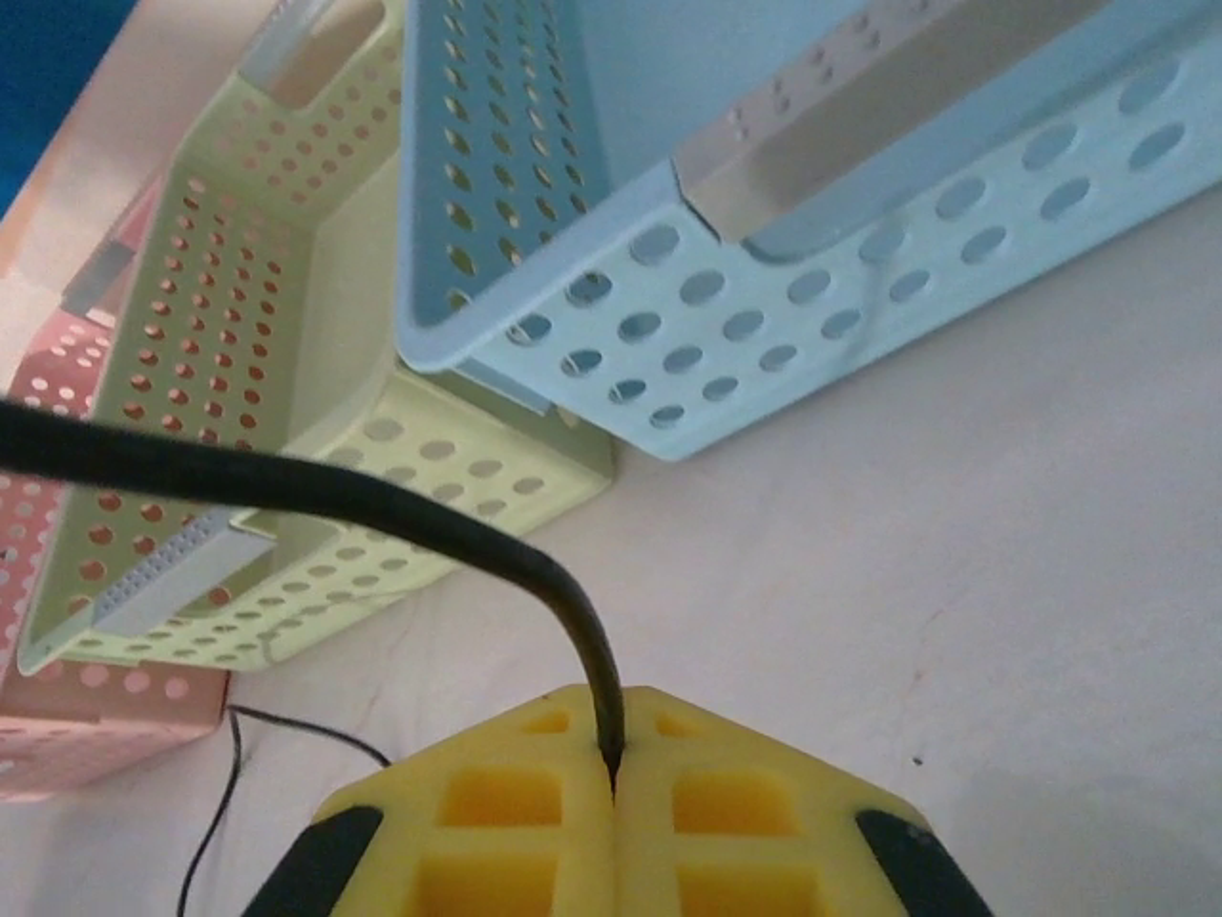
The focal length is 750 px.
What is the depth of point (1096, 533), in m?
0.131
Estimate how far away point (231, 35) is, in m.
0.389
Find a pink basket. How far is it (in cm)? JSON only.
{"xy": [79, 721], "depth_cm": 27.2}
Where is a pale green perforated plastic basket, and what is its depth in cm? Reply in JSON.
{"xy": [256, 342], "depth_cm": 37.7}
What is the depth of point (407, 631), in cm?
25.2
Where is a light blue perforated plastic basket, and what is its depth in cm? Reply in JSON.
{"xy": [566, 277], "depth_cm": 11.7}
